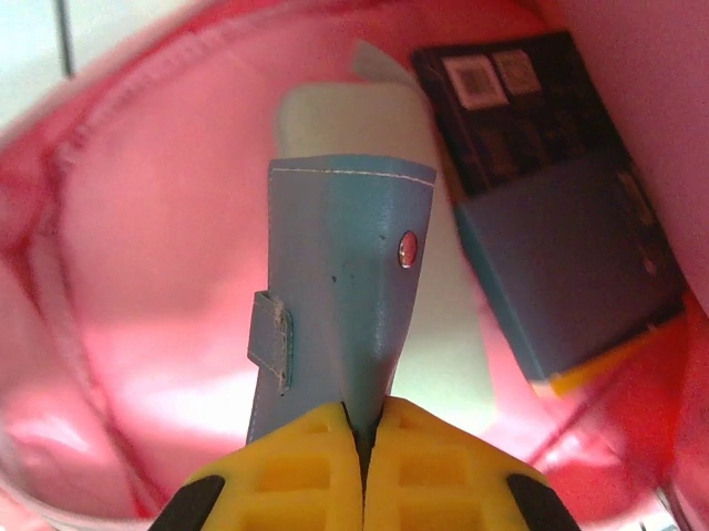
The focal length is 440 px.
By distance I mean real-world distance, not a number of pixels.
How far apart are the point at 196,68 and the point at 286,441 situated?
20.9 centimetres

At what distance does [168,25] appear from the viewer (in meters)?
0.212

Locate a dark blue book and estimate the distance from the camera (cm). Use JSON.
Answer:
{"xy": [554, 232], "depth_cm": 22.2}

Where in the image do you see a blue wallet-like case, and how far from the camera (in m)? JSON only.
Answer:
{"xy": [338, 277], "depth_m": 0.084}

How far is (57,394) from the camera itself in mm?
161

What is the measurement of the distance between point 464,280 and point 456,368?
0.039 metres

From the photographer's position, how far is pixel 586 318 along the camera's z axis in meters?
0.216

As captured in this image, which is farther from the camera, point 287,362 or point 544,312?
point 544,312

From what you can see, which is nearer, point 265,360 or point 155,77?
point 265,360

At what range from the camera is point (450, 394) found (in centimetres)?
18.5

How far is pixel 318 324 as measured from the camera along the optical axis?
0.301ft

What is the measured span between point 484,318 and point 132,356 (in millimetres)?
161

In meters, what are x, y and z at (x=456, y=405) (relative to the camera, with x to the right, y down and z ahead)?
(0.044, 0.058, 0.185)

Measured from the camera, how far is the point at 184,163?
21.2cm

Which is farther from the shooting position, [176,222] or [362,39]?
[362,39]

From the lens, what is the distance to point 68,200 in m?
0.201

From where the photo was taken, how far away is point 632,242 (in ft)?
0.788

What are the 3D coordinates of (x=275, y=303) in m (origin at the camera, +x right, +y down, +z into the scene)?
(-0.018, 0.009, 0.105)

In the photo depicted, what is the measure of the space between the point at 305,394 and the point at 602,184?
0.222m
